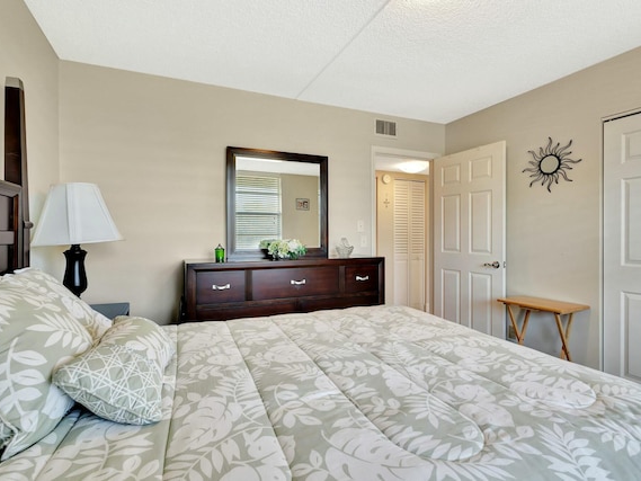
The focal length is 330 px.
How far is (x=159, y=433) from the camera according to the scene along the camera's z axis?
2.58 feet

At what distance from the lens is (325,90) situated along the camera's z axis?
302 cm

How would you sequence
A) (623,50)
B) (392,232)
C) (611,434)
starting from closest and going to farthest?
1. (611,434)
2. (623,50)
3. (392,232)

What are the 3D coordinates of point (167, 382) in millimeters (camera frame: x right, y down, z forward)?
(-486, 450, 1050)

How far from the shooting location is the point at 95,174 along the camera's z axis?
257 cm

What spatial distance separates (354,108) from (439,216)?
1543mm

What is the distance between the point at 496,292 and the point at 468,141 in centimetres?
165

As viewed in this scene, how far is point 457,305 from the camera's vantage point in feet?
11.8

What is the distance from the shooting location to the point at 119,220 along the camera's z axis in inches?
104

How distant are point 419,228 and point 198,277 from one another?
12.7ft

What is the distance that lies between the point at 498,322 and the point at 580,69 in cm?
225

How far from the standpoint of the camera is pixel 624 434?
0.80 m

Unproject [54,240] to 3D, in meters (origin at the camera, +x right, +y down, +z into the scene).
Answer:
(-1.49, 0.00, 1.85)

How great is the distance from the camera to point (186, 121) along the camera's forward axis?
2.82 metres

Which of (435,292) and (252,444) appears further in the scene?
(435,292)

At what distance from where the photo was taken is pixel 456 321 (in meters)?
3.60

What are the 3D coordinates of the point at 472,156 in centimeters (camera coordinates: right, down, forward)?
(156, -87, 344)

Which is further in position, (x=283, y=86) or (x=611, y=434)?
(x=283, y=86)

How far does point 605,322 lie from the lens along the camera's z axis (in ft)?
8.40

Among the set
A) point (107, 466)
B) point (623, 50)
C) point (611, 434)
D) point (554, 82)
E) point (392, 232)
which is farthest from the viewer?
point (392, 232)

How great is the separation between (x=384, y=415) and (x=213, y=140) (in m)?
2.68

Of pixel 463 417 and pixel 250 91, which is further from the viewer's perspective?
pixel 250 91

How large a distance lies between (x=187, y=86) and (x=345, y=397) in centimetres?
283
